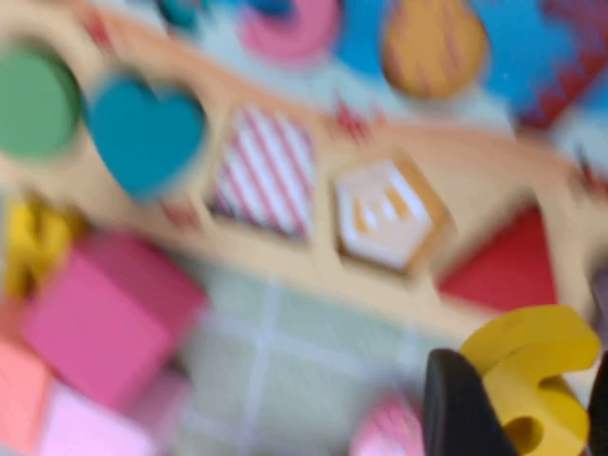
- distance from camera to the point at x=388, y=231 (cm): 19
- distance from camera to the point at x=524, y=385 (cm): 11
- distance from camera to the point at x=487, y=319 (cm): 19
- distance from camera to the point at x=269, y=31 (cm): 16
